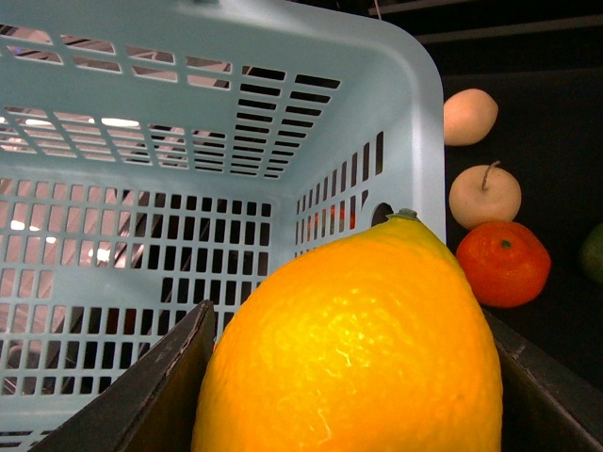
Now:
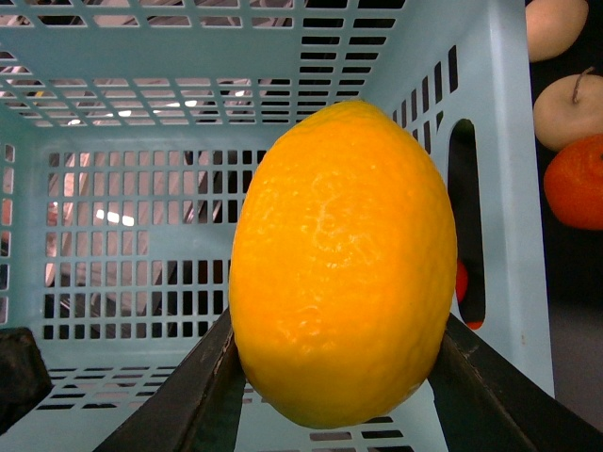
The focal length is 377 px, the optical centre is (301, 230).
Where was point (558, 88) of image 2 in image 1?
[471, 175]
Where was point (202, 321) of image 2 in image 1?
[104, 376]
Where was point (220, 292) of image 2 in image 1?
[130, 344]
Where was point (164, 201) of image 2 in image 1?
[77, 239]
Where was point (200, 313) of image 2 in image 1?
[103, 367]
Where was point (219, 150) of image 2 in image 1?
[146, 191]
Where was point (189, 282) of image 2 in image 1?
[96, 331]
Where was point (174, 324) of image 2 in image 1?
[71, 379]
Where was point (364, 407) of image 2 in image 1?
moved
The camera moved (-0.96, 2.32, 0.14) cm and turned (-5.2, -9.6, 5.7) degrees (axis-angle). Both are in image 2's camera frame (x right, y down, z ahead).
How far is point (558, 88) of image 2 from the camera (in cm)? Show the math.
Match in image 1: (471, 175)
Lens distortion: small
With the camera's turn undone = (471, 175) rotated by (5.2, 9.6, -5.7) degrees = (550, 110)
Parallax in y = 110 − 88 = 22 px
Pixels from centre = 110 − 230 = -120 px
Depth = (focal length × move down − pixels from centre × move ahead) / parallax = (377 × 2.32 − (-120) × 0.14) / 22 = (874.64 − (-16.8)) / 22 = 891.44 / 22 = 40.5 cm
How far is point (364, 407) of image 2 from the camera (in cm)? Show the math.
Match in image 1: it moved, so can't triangulate
Depth ≈ 7.2 cm
